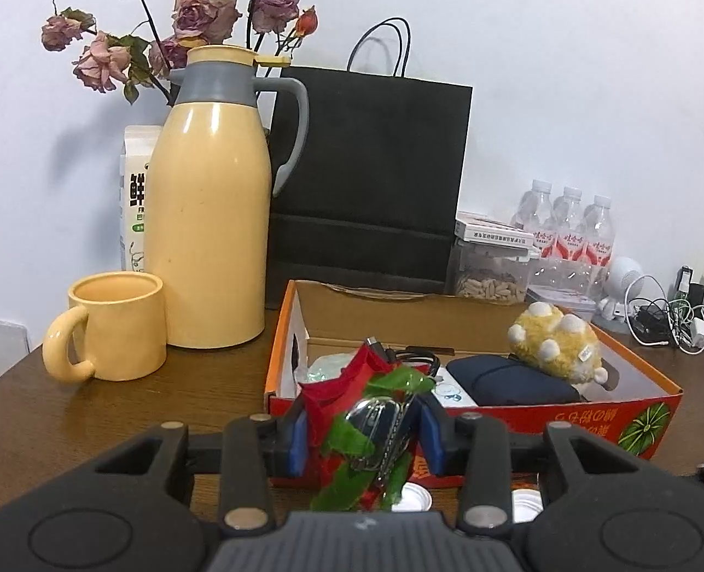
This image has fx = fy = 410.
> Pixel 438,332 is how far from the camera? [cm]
45.8 cm
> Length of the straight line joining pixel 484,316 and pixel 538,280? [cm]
21.7 cm
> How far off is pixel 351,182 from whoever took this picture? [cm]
51.4 cm
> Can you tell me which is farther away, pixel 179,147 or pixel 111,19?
pixel 111,19
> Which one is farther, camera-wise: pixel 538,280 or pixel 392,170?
pixel 538,280
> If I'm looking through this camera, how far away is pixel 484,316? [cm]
45.7 cm
